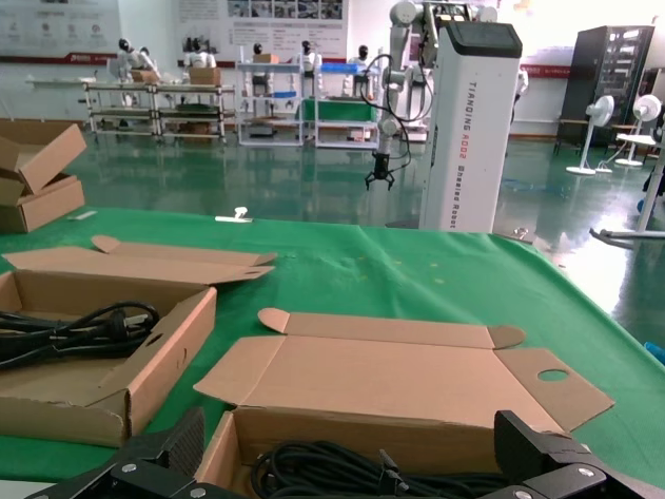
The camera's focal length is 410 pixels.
Query: How much distance separates the camera from the spot at (42, 102)?
Result: 530 cm
Query: Going by depth from the camera, is the spot at (585, 181) the nearer one relative to the spot at (255, 251)? (yes/no)
Result: No
Query: How far does the camera sit from the spot at (31, 74)?
Result: 520 cm
Query: Which of these is closer to the viewer: the spot at (401, 449) or the spot at (335, 134)?
Result: The spot at (401, 449)
Query: how far is the spot at (366, 446) from the spot at (255, 251) in real life
Result: 43 cm
Query: What's the camera's distance to the spot at (366, 446)?
Result: 30 cm
